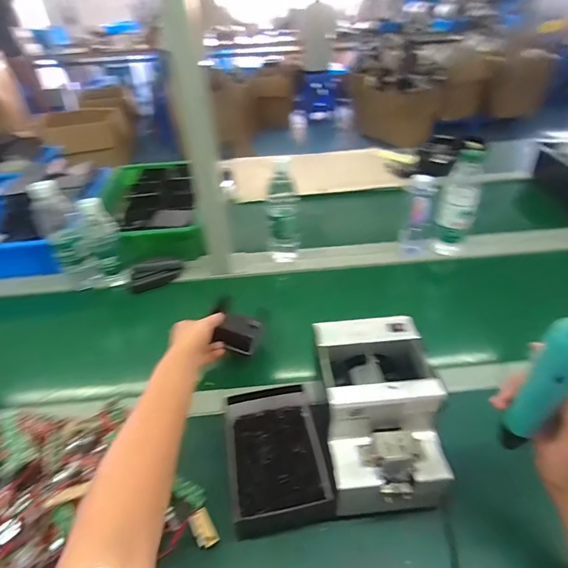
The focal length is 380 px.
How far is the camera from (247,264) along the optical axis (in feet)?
2.915

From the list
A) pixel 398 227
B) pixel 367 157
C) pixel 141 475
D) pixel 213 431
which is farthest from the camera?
pixel 367 157

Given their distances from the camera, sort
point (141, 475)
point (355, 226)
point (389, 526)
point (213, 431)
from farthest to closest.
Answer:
point (355, 226), point (213, 431), point (389, 526), point (141, 475)

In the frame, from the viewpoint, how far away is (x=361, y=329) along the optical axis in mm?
476

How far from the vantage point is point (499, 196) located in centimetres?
112.2

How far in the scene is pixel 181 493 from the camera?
466 mm

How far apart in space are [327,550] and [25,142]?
1.487 meters

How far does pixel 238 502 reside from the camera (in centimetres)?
44.8

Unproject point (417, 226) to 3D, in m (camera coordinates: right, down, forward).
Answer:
(0.300, -0.129, 0.855)

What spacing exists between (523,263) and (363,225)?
49.0 cm

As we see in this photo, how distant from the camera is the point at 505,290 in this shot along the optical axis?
90.4cm

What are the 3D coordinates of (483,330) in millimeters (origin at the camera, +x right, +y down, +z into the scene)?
(534, 125, 1021)

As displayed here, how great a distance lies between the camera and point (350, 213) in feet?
4.002

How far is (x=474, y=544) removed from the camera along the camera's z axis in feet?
1.410

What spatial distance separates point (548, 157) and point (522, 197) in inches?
4.60

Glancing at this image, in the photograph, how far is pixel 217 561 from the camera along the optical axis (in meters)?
0.416

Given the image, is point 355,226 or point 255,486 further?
point 355,226

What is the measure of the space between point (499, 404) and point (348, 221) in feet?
2.952

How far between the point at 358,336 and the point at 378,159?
105.6cm

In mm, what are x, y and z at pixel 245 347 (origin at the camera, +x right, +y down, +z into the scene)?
(-61, 100, 603)

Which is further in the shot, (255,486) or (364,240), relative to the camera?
(364,240)

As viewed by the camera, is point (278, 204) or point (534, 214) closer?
point (278, 204)

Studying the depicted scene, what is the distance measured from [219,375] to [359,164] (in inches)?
39.08
